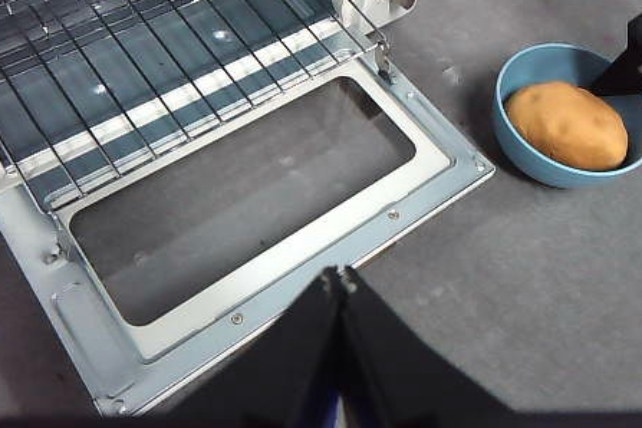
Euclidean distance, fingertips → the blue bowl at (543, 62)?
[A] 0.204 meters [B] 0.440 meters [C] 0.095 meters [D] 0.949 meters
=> [B]
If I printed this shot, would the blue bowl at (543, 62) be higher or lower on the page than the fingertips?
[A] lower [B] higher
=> [B]
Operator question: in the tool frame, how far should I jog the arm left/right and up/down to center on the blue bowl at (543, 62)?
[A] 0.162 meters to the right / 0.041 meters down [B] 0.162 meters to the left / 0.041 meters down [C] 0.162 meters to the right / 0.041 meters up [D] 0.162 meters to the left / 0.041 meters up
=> [A]
